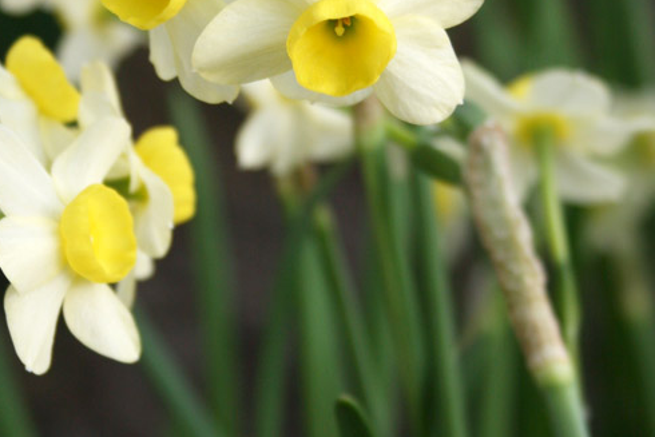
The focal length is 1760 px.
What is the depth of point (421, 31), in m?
0.231
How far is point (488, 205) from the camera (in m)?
0.265
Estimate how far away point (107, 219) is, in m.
0.240
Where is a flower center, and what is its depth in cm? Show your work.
Location: (341, 46)
Edges: (293, 64), (392, 26)
Apparent span = sqrt((392 - 293)**2 + (64 - 26)**2) = 106 px
True span ~ 1.4 cm
Depth = focal length * true span / apparent span = 1760 * 1.4 / 106 = 23.2 cm
